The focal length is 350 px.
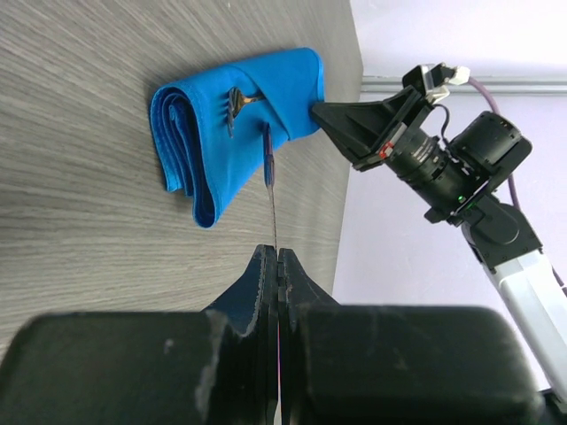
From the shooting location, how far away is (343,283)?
2.624ft

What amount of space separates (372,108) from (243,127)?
0.196 metres

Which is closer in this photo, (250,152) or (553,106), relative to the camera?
(250,152)

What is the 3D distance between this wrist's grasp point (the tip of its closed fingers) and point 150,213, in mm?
85

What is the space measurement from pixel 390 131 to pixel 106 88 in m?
0.291

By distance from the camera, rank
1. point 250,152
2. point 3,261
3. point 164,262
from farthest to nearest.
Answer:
point 250,152 → point 164,262 → point 3,261

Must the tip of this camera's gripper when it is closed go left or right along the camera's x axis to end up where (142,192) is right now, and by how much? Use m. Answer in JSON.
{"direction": "left", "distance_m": 0.072}

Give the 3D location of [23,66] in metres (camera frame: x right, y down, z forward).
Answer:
(-0.093, -0.053, 0.122)

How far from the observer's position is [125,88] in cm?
16.6

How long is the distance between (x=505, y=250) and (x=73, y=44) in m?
0.418

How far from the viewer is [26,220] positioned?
129 mm

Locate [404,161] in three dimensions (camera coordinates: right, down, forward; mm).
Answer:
(134, -59, 388)

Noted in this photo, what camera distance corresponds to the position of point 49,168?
0.136 meters

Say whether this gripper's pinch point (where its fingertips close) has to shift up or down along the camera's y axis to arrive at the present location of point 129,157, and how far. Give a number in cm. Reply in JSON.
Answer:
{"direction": "up", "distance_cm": 4.7}

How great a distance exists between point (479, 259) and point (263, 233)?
259 mm

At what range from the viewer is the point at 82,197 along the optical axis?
0.495 ft

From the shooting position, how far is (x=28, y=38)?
12.3 cm

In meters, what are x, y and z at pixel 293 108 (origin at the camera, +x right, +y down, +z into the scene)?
(0.009, -0.101, 0.331)

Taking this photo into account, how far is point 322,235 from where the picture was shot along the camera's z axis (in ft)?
1.965

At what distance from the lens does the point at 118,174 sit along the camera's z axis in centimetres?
16.9

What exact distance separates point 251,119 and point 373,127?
17.5 cm

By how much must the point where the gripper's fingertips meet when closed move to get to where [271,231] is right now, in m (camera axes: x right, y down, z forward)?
(-0.010, 0.000, 0.222)

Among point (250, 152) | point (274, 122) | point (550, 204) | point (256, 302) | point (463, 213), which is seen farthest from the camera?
point (550, 204)

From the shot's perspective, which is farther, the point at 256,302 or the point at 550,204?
the point at 550,204

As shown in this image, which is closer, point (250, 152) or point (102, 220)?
point (102, 220)

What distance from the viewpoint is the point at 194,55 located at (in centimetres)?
21.3

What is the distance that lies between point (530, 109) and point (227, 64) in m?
0.767
